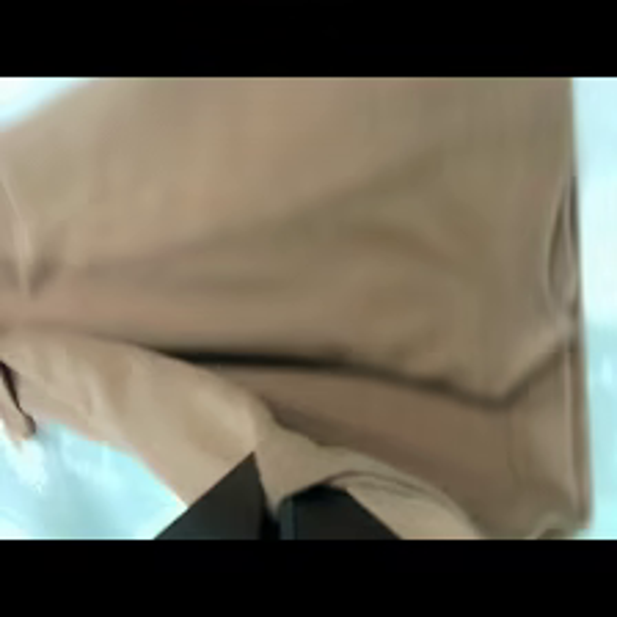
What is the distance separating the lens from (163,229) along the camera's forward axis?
30.8cm

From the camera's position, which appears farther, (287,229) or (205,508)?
(287,229)

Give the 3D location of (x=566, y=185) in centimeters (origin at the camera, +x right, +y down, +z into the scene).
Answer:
(9.1, -4.8, 19.3)

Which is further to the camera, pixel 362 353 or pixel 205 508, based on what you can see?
pixel 362 353

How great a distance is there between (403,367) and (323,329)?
0.038m

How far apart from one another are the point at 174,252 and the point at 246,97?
8.4cm

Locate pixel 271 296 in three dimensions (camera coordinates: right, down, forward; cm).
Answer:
(0.2, -2.1, 28.2)

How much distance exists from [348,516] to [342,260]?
138mm

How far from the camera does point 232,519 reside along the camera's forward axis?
140 mm

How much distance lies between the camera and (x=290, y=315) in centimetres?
27.9

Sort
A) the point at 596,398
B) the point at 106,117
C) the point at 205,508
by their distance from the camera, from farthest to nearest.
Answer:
1. the point at 106,117
2. the point at 596,398
3. the point at 205,508

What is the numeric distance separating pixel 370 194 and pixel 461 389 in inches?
3.26

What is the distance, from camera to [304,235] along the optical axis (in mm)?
263

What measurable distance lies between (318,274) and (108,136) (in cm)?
13.2

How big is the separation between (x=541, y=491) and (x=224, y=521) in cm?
14.8

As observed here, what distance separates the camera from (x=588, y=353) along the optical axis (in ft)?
0.668

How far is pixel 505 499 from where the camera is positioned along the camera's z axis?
24.4 centimetres

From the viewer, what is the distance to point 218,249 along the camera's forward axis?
0.291 metres

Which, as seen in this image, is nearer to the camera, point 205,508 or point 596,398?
point 205,508

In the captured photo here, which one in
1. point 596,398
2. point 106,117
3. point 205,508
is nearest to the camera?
point 205,508

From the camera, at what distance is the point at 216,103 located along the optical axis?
26.6cm

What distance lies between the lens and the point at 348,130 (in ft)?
0.770

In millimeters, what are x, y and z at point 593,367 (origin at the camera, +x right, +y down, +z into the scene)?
(105, 8, 204)
